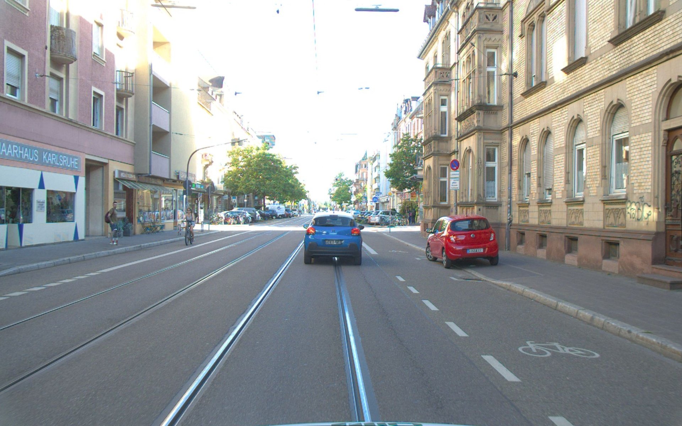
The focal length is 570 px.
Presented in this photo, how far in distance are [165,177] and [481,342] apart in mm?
32206

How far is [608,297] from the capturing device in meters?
10.3

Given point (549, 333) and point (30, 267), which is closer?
point (549, 333)

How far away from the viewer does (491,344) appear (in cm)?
679

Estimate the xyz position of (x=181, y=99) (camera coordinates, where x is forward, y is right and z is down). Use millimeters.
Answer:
(39454, -11351, -7223)

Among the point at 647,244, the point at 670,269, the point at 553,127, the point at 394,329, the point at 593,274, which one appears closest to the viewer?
the point at 394,329

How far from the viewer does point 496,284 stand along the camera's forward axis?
1340 cm

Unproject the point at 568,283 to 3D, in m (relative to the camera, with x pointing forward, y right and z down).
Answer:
(12.35, 4.77, 1.52)

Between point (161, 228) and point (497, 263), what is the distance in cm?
2625

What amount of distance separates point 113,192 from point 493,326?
83.4 ft

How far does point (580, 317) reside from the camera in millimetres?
9144

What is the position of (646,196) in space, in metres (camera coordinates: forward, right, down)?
(12.73, 6.65, -0.28)

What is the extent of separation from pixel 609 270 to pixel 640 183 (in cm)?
231

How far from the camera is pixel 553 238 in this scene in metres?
17.7

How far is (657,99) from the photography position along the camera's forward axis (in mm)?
12320

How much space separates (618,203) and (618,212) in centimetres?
21

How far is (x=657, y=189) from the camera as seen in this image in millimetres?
12332

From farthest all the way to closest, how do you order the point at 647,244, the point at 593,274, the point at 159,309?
the point at 593,274 → the point at 647,244 → the point at 159,309

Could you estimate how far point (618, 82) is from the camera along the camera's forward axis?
45.8ft

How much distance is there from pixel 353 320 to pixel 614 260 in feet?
28.4

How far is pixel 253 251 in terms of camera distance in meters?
21.6

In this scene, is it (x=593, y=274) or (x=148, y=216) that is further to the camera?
(x=148, y=216)

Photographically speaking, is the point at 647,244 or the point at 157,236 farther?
the point at 157,236
